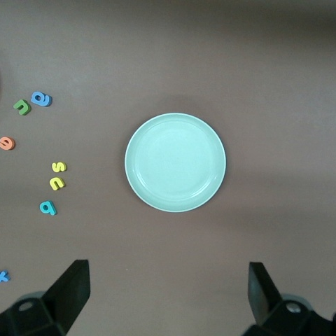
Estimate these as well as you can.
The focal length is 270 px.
Estimate depth: the green plate at pixel [175, 163].

0.555m

Checking: how far is the spot at pixel [107, 242] from my camera right now?

0.598m

How far off is the spot at pixel [132, 30] from whoever took this picture?

0.520m

